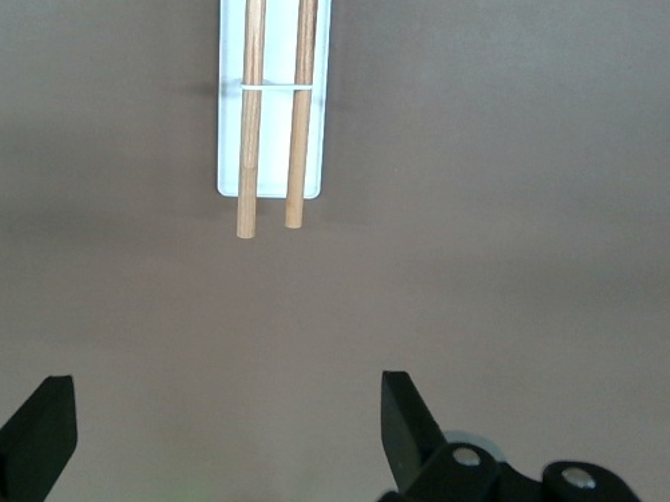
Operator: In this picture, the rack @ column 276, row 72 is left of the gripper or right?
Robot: right
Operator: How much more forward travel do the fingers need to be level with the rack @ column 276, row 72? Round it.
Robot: about 34 centimetres
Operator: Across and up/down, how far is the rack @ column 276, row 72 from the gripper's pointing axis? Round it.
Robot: right 2 centimetres / up 14 centimetres
